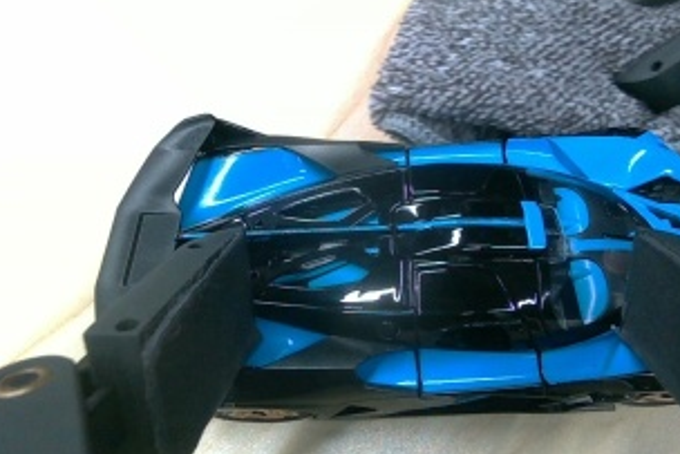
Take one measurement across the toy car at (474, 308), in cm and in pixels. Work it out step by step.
Actual span ≈ 5.7 cm
Opposite edges: (474, 144), (474, 410)
Span in the image = 410 − 144 = 266 px
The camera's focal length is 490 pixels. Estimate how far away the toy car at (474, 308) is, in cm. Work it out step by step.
Depth = focal length × actual span ÷ span in the image = 490 × 5.7 ÷ 266 = 10.5 cm
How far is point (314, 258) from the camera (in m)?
0.098
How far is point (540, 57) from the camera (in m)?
0.134
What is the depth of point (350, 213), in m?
0.101
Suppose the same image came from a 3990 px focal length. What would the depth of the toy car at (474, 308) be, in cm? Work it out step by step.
Depth = focal length × actual span ÷ span in the image = 3990 × 5.7 ÷ 266 = 85.5 cm
